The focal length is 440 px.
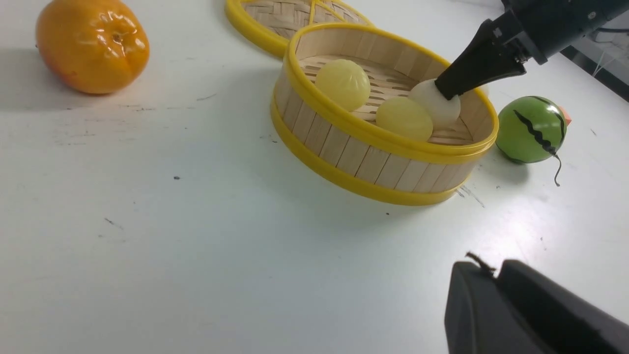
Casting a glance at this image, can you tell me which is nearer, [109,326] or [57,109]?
[109,326]

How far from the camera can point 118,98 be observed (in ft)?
1.245

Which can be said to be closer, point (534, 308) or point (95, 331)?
point (534, 308)

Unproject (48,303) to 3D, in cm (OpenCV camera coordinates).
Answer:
(-14.2, 6.4, 23.7)

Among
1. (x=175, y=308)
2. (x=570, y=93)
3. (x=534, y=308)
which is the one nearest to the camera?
(x=534, y=308)

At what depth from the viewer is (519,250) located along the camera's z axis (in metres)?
0.407

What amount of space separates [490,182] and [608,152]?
31.0cm

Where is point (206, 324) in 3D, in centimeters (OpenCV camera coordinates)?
(-6.3, 8.1, 25.6)

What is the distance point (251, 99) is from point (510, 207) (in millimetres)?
286

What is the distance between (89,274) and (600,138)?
73.7cm

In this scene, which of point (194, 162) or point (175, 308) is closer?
point (175, 308)

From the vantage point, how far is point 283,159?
392 mm

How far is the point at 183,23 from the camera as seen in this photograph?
20.36 inches

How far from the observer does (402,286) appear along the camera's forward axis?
32.6 cm

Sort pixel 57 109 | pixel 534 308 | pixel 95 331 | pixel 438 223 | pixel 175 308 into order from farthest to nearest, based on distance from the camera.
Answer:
1. pixel 438 223
2. pixel 57 109
3. pixel 175 308
4. pixel 95 331
5. pixel 534 308

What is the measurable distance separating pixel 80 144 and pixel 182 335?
16.9cm

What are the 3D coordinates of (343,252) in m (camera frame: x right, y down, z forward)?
(0.020, 0.053, 0.332)

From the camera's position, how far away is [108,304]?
0.809 feet

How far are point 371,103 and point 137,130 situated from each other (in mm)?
228

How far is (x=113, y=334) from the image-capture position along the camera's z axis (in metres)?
0.236

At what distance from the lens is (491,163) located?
1.682 ft

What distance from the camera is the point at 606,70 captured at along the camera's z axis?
1.026 m

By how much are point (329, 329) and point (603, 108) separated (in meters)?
0.781
